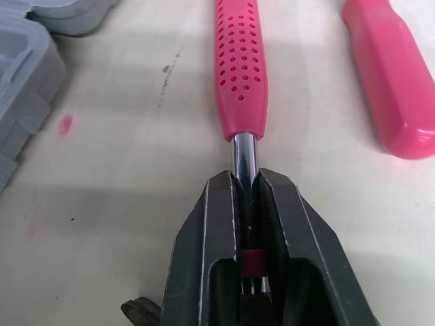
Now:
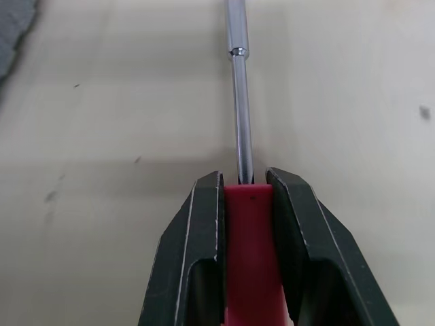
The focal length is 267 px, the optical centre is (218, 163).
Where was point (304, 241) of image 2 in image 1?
on the gripper
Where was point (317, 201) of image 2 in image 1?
on the gripper
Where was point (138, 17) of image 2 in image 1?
out of view
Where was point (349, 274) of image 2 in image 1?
on the gripper
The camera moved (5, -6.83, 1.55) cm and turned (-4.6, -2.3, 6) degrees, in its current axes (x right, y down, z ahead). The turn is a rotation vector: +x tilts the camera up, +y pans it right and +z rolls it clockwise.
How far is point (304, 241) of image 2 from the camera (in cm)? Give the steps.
Same point in image 1: it moves with the camera, so can't triangulate
Estimated depth: about 6.1 cm
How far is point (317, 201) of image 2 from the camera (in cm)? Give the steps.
Same point in image 1: it moves with the camera, so can't triangulate
Estimated depth: about 7.1 cm
